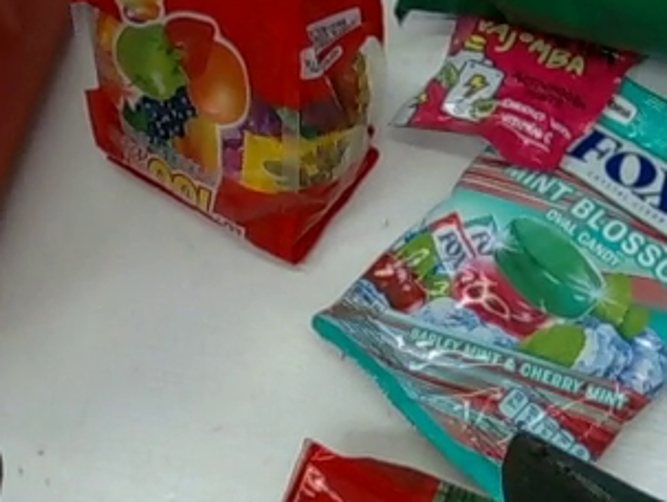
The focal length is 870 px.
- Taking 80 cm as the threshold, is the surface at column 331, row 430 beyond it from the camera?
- No
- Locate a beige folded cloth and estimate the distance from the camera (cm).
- No beige folded cloth in this image
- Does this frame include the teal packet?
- Yes
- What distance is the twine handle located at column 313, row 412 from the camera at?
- Twine handle not visible
